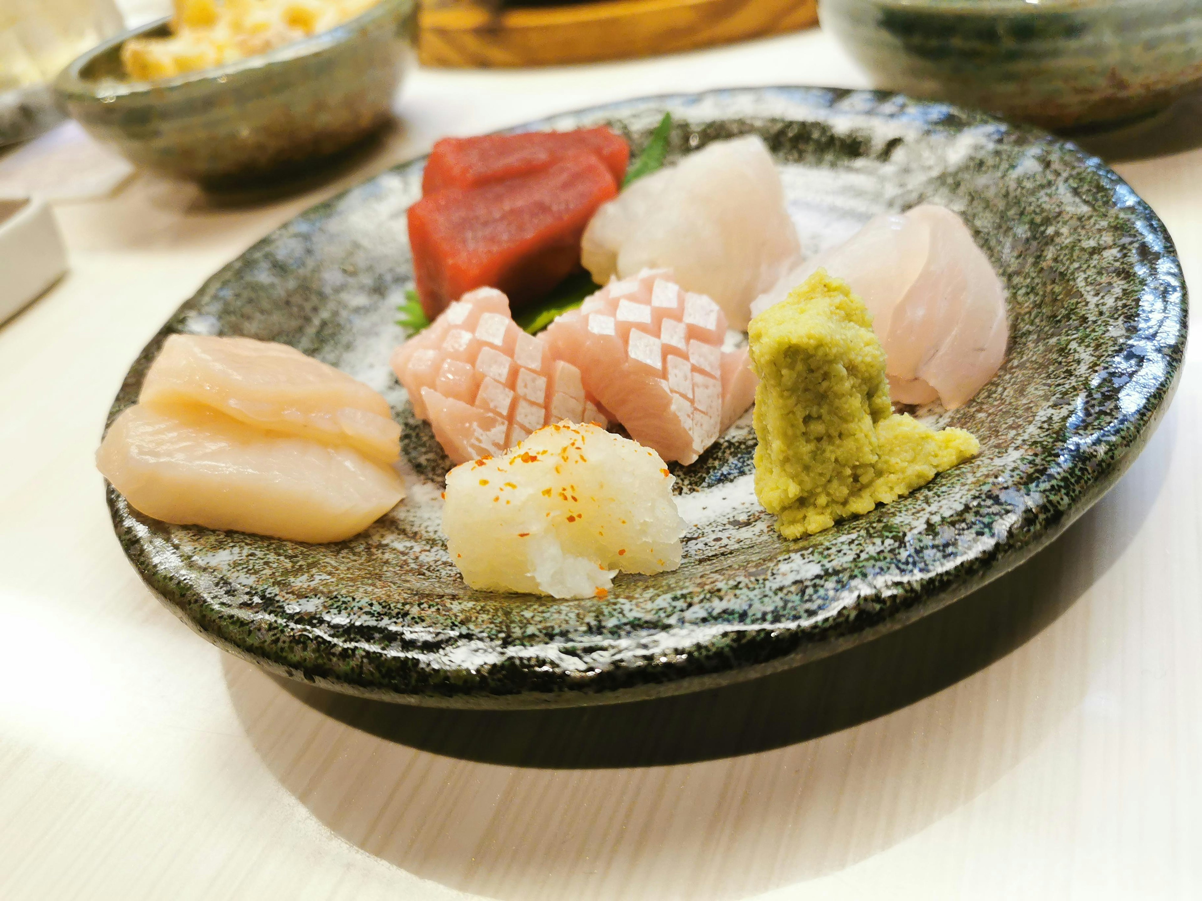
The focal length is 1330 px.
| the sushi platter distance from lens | 25 centimetres |
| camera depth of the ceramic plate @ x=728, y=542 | 23 centimetres |
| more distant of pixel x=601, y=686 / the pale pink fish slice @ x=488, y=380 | The pale pink fish slice @ x=488, y=380 |
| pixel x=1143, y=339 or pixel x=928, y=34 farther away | Pixel x=928, y=34 |
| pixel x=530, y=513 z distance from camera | 21 centimetres |
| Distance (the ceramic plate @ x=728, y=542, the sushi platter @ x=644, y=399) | 4 centimetres |
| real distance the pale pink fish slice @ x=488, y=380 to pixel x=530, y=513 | 5 centimetres |
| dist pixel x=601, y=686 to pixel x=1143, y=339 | 10 centimetres |
